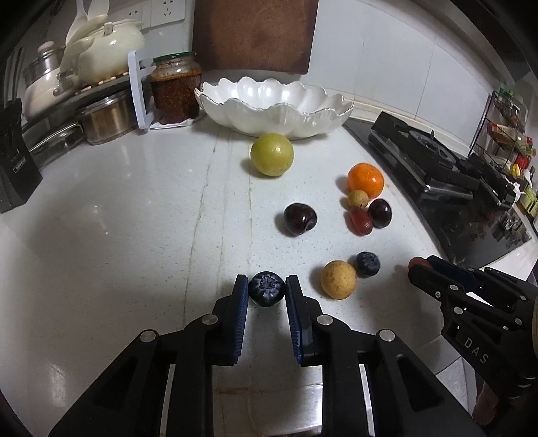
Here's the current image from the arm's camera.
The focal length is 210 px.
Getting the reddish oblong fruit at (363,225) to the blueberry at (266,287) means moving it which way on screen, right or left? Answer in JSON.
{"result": "left"}
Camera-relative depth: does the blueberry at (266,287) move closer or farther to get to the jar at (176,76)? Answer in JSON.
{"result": "farther"}
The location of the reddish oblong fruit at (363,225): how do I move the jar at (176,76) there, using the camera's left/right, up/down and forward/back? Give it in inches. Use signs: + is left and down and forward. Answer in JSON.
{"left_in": -9.6, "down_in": 10.3, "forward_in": -3.4}
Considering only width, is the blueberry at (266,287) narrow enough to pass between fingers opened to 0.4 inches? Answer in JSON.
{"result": false}
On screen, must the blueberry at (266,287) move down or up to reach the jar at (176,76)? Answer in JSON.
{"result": "up"}
